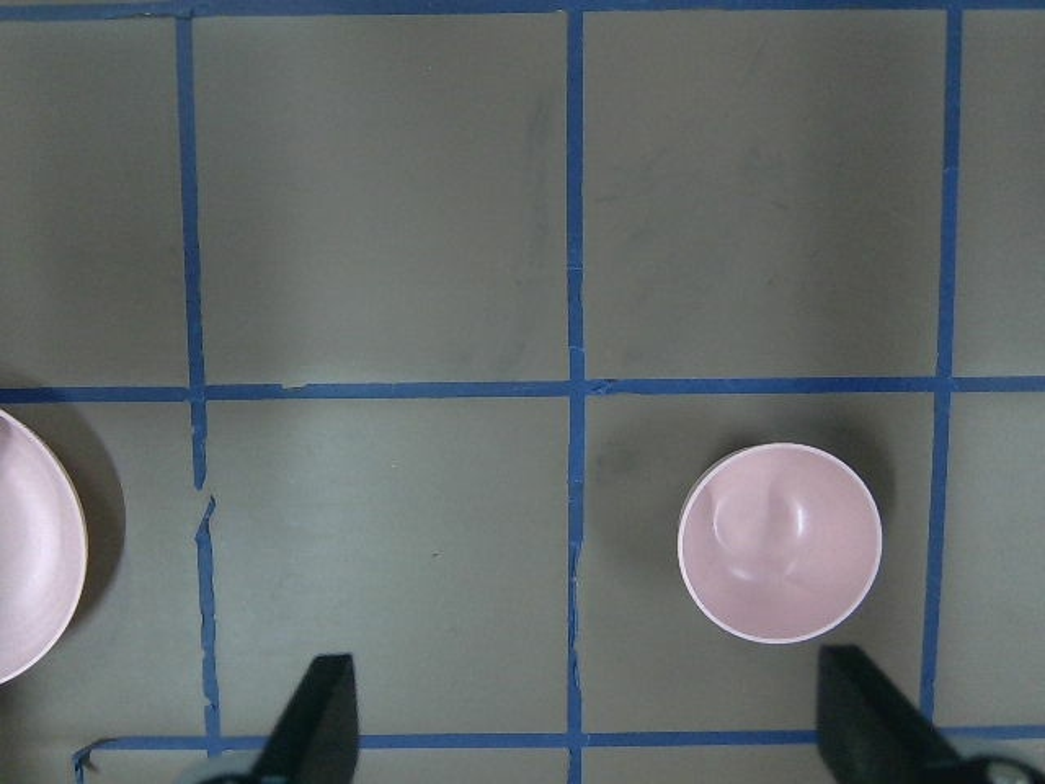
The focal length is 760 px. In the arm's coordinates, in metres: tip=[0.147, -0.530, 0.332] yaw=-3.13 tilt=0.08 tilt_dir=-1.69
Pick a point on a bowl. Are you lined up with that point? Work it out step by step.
Bowl: pixel (781, 539)
Spot straight below the gripper: (544, 469)
Gap right in the picture: about 0.151 m
Gap up in the picture: about -0.049 m
Picture right, in the arm's axes = (cos(yaw), sin(yaw)) = (cos(-3.13), sin(-3.13)) = (-1.000, -0.012)
Picture up, in the arm's axes = (-sin(yaw), cos(yaw)) = (0.012, -1.000)
Move = gap right * picture right + gap up * picture up = 0.151 * (-1.000, -0.012) + (-0.049) * (0.012, -1.000) = (-0.152, 0.047) m
Goal = tip + move = (0.147, -0.530) + (-0.152, 0.047) = (-0.005, -0.483) m
Distance to move = sqrt((-0.152)^2 + 0.047^2) = 0.159 m
Lined up (within 0.02 m)? 0.159 >= 0.02, so no
